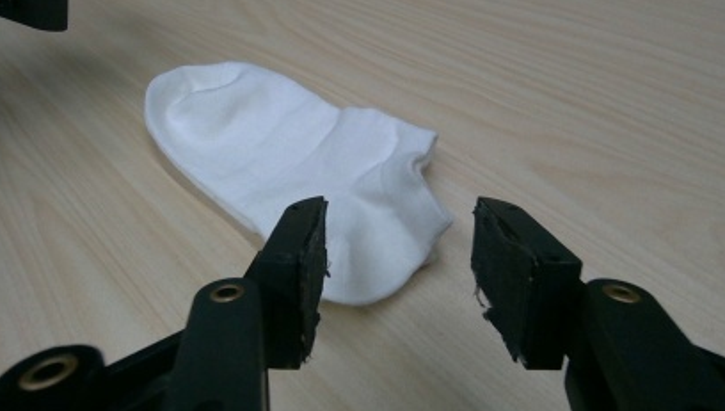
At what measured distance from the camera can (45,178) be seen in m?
0.213

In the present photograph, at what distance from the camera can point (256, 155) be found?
0.198m

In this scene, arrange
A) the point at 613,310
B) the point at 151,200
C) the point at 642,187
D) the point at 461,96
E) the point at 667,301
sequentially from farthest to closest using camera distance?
1. the point at 461,96
2. the point at 151,200
3. the point at 642,187
4. the point at 667,301
5. the point at 613,310

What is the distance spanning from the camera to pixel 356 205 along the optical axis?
167mm

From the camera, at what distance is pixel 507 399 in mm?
133

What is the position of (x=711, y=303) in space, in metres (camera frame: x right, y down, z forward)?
(0.132, 0.037, 0.144)

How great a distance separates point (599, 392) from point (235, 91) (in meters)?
0.208

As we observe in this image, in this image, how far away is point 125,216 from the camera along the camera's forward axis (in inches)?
7.62

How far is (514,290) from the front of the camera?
7.5cm

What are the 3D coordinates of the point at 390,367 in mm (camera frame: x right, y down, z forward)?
(10, 60, 143)

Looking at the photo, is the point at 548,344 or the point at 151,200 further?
the point at 151,200

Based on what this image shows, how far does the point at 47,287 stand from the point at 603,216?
0.823 feet

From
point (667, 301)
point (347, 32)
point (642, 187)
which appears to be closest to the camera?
point (667, 301)

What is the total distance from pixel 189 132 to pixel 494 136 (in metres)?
0.162

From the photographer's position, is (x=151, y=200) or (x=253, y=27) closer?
(x=151, y=200)

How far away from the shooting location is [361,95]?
226 millimetres

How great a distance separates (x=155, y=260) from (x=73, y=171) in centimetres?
8.6

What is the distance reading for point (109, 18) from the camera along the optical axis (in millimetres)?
303

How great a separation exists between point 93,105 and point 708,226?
33.6 cm

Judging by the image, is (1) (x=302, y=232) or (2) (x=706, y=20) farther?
(2) (x=706, y=20)

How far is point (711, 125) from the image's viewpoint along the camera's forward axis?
0.190 meters

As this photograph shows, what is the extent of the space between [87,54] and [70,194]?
0.134m

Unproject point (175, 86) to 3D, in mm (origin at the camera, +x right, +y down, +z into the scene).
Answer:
(-108, -69, 223)
